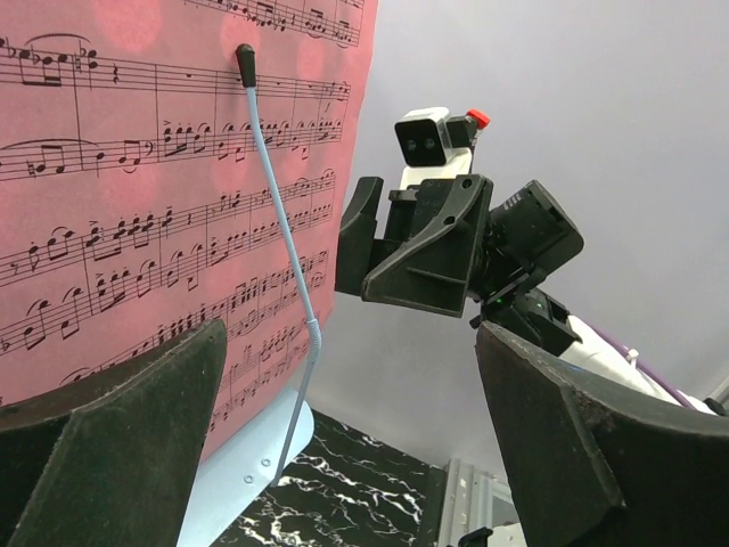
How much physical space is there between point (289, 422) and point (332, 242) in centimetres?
10.6

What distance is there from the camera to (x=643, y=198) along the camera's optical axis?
604 millimetres

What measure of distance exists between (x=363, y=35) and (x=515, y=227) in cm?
21.4

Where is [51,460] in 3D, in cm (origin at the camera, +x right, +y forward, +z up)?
(-4.4, 6.4, -2.7)

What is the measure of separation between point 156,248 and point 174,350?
0.153 ft

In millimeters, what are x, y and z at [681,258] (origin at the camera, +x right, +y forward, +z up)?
(461, 624, 27)

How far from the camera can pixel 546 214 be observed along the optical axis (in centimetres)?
35.2

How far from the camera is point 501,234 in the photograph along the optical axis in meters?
0.374

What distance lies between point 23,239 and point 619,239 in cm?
70.0

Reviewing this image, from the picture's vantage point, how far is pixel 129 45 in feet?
0.363

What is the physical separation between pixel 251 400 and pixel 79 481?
0.536 feet

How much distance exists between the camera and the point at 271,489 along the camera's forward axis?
0.708 meters

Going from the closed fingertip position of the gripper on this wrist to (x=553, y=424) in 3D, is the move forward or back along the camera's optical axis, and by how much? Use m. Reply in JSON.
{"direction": "back", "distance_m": 0.056}

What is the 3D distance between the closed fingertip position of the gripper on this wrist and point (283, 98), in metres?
0.096

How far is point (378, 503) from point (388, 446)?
0.131 meters

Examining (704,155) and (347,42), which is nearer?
(347,42)

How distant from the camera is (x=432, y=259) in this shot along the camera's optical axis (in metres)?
0.296

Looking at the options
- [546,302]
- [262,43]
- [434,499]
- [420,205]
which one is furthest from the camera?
[434,499]

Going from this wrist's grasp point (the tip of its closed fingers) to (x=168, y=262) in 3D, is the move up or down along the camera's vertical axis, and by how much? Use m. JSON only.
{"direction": "up", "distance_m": 0.023}

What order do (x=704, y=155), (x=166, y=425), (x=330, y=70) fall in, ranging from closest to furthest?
(x=166, y=425) → (x=330, y=70) → (x=704, y=155)

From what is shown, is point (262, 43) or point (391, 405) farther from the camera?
point (391, 405)

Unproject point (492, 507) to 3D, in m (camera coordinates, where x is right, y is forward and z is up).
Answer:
(0.251, 0.814, -0.424)

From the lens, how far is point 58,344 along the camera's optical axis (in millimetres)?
120

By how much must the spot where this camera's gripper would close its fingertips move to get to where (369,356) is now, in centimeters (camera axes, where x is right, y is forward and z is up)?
(2.7, 68.2, -12.8)

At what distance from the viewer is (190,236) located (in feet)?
0.511

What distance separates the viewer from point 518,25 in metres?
0.557

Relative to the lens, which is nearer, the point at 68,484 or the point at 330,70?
the point at 68,484
